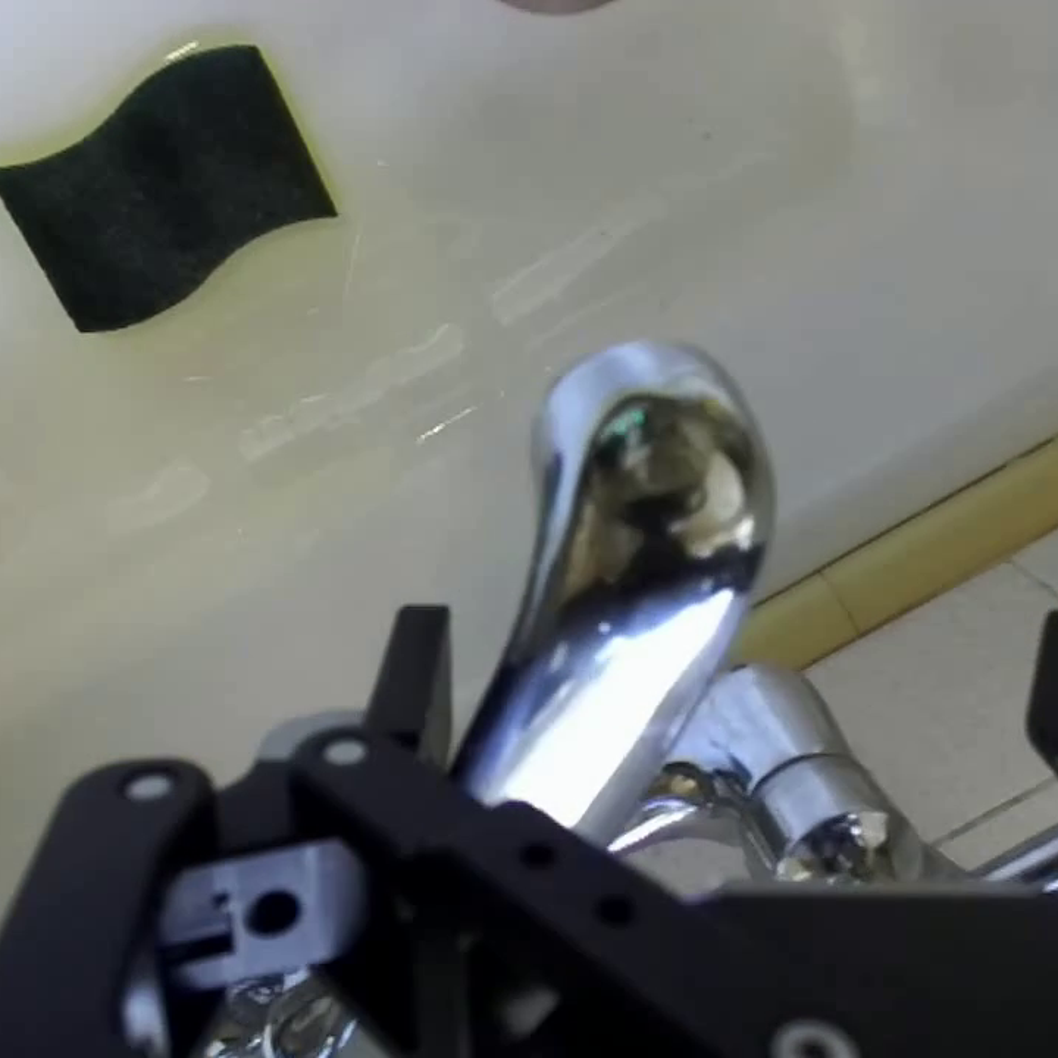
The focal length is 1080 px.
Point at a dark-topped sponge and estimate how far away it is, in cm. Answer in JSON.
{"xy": [187, 178], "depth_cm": 42.2}
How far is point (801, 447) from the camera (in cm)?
41.6
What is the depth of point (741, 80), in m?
0.471
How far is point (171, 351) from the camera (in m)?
0.466
